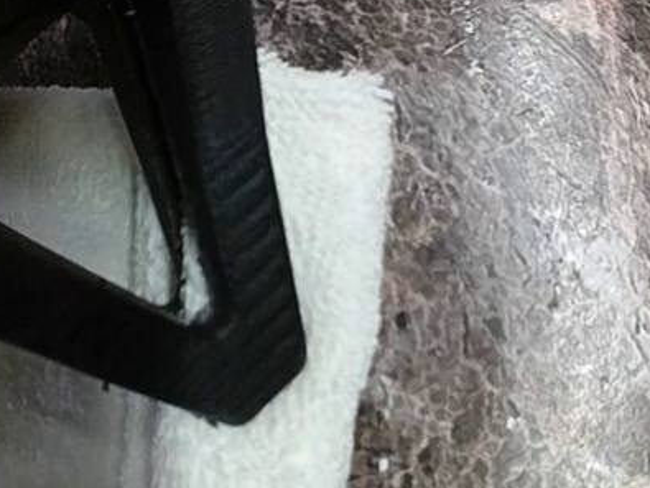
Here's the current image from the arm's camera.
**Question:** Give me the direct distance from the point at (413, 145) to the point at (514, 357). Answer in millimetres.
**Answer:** 42 mm

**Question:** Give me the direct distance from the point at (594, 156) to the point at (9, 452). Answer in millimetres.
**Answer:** 128 mm

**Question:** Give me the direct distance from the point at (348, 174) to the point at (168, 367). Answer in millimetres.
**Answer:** 44 mm

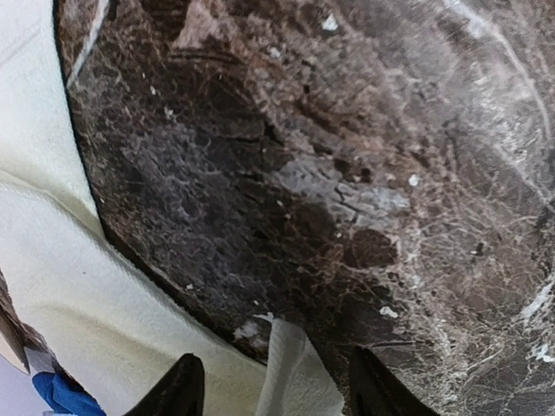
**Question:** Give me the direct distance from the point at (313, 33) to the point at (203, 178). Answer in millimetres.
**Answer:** 54 mm

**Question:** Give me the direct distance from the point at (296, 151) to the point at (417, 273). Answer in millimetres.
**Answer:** 56 mm

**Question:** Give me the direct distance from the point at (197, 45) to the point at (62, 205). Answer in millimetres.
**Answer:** 91 mm

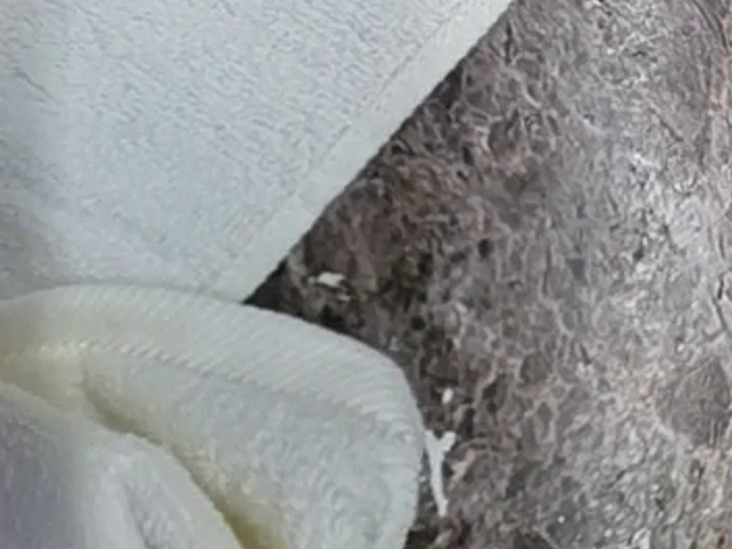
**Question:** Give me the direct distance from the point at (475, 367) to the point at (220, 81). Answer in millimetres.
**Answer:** 65 mm

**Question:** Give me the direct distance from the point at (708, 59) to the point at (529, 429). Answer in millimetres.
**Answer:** 76 mm

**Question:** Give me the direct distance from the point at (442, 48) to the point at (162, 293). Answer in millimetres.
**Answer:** 62 mm

